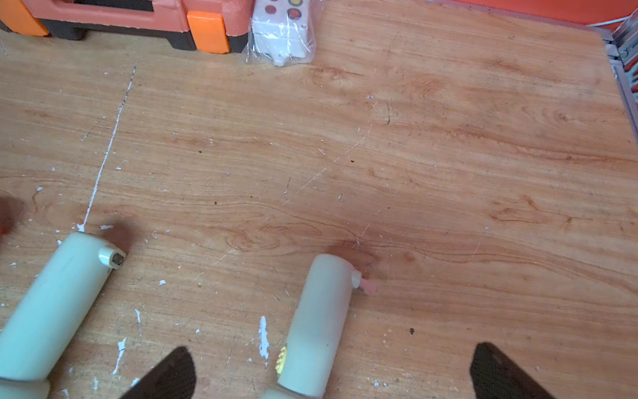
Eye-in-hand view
| pale flashlight pixel | (318, 324) |
